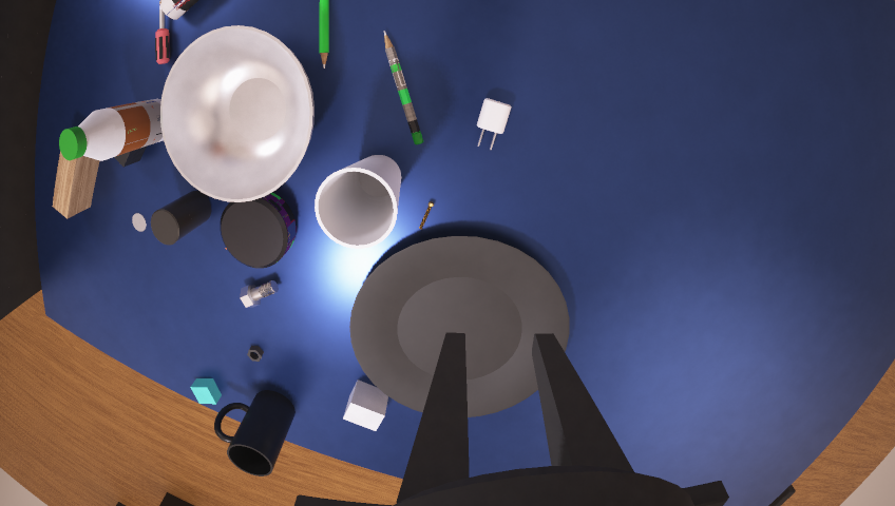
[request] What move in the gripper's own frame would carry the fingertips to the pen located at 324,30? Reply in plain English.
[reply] The pen located at 324,30 is 14.4 centimeters to the left, 12.4 centimeters up and 31.1 centimeters forward.
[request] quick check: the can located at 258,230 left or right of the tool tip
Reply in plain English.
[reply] Easy: left.
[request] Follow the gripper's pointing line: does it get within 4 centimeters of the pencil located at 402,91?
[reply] no
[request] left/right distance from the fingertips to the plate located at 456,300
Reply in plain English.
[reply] Should be 1.3 centimeters to the left.
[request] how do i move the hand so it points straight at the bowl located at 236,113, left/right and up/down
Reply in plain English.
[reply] The move is 25.1 centimeters to the left and 4.7 centimeters up.
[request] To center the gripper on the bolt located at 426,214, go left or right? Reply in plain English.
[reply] Looks like left.
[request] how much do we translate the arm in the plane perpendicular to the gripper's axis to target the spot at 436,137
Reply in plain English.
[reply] About 3.5 centimeters to the left and 0.9 centimeters up.
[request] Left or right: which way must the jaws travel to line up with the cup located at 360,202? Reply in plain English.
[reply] Left, as far as I can tell.
